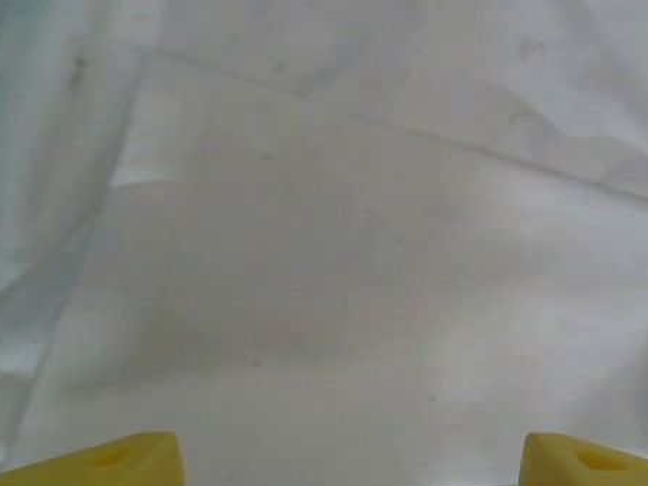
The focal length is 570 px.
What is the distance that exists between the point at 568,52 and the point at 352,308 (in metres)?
0.130

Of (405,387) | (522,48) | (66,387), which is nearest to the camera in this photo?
(66,387)

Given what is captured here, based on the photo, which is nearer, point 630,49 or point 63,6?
point 63,6

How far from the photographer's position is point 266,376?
17.4 centimetres

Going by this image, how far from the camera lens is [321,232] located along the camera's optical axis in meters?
0.183

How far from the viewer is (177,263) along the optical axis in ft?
0.567

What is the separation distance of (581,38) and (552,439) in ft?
0.602

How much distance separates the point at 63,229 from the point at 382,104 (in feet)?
0.358

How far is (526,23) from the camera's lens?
0.211 m

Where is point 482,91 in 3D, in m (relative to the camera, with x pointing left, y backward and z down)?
(-0.057, -0.203, -0.055)

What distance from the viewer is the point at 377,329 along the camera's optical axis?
183 mm

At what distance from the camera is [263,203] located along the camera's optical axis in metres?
0.181

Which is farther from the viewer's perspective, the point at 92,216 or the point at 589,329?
the point at 589,329

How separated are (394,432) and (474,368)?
0.114ft

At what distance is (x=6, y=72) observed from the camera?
17.0cm

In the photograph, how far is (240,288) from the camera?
176 mm

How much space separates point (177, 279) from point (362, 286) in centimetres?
5.8

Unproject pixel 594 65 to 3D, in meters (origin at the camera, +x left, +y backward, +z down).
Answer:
(-0.105, -0.215, -0.069)

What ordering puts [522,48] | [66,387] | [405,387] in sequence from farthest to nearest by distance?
[522,48], [405,387], [66,387]

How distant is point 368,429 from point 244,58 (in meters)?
0.126

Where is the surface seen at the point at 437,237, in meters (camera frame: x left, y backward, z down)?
(-0.039, -0.192, -0.002)

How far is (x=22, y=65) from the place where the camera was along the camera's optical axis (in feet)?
0.562

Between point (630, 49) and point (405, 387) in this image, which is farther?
point (630, 49)
